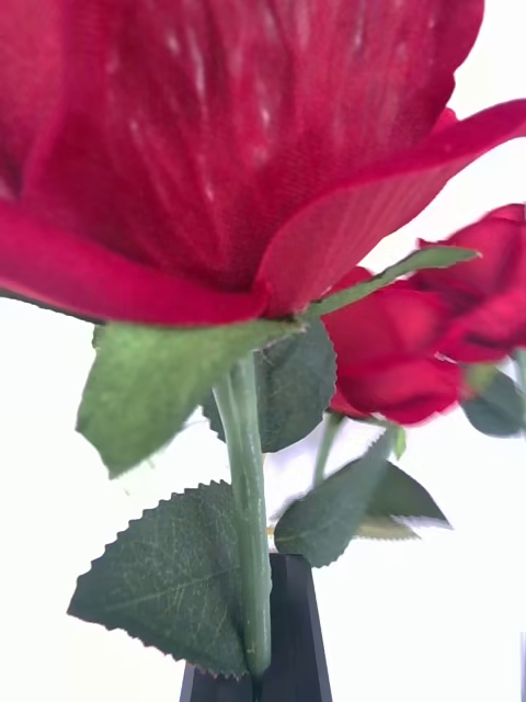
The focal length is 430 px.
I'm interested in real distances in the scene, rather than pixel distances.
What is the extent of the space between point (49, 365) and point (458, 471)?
0.239 m

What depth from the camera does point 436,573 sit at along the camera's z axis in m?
0.259

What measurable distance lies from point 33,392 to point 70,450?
0.032 meters

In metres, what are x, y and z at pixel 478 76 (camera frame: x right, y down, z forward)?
(0.138, -0.174, 0.269)

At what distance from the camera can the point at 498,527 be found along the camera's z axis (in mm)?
271

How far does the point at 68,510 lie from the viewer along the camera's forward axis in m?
0.204

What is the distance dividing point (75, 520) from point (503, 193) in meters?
0.312

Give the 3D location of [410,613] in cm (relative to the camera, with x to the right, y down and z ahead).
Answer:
(8.9, 15.7, 25.4)

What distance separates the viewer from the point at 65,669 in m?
0.203

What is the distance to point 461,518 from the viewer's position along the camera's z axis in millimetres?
264

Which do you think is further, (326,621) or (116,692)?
(326,621)

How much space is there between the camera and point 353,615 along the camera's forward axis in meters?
0.243

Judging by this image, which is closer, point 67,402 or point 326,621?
point 67,402

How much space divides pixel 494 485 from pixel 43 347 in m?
0.274

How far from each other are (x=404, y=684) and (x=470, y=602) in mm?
63

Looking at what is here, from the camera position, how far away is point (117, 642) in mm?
209

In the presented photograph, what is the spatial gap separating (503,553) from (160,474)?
224mm

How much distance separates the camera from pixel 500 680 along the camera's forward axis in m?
0.271

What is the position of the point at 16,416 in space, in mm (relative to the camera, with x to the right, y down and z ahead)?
(-113, 30, 198)

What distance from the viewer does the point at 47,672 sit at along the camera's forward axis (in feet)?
0.658

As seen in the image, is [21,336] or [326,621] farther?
[326,621]
